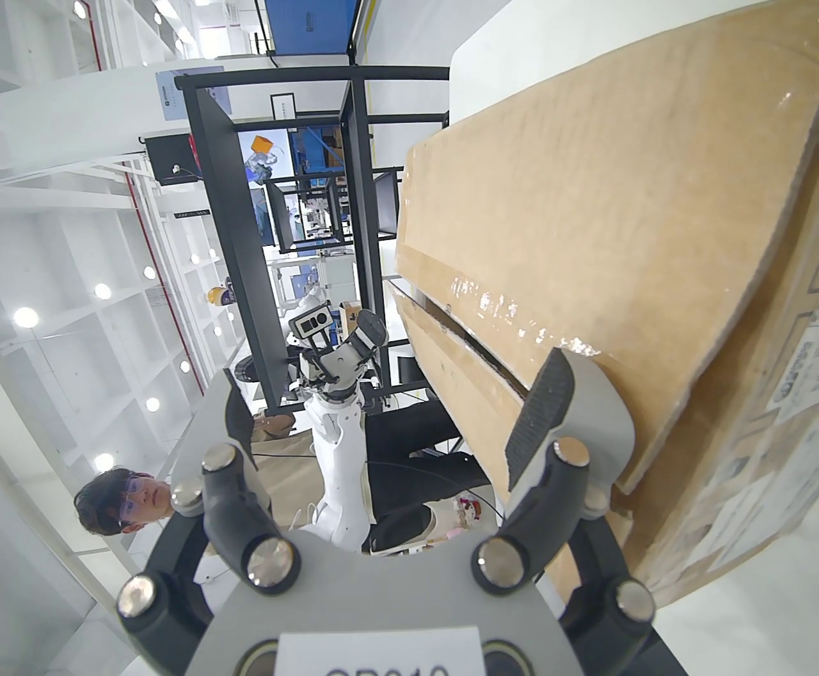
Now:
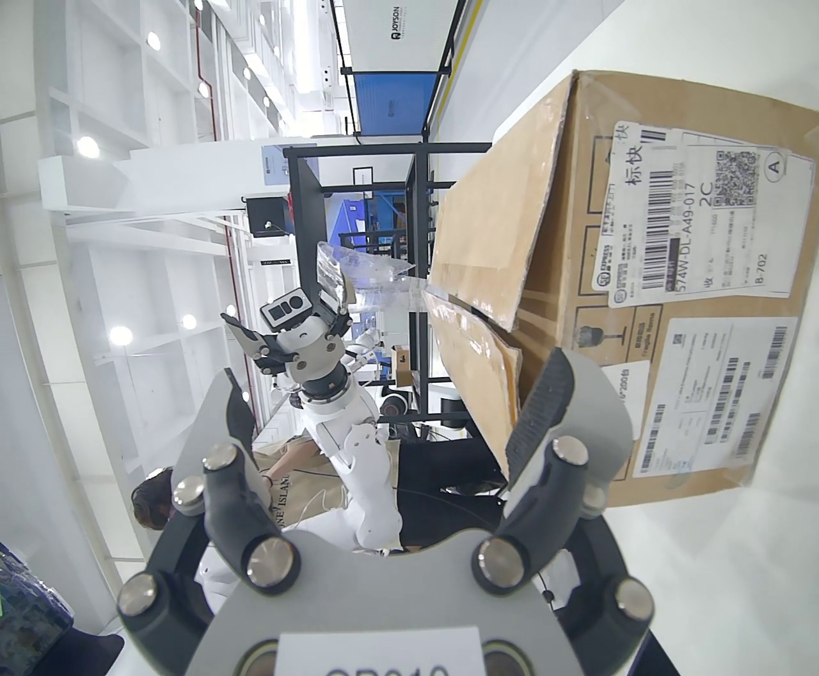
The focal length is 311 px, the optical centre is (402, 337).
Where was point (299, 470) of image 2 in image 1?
[262, 454]
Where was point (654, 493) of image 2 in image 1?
[711, 576]
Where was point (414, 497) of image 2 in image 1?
[384, 468]
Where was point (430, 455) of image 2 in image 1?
[395, 424]
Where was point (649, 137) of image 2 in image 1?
out of view
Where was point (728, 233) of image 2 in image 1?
out of view
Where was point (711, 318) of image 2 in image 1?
out of view
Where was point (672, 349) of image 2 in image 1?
[794, 449]
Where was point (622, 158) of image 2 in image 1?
out of view
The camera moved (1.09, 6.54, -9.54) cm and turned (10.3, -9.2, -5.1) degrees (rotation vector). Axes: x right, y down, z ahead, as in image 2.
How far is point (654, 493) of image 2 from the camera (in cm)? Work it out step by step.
Match in image 1: (711, 576)
Lens distortion: too large to triangulate
Depth by eye ≈ 19.2 cm
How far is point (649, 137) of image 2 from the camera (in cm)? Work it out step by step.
Match in image 1: out of view, so can't triangulate
Depth by eye ≈ 13.2 cm
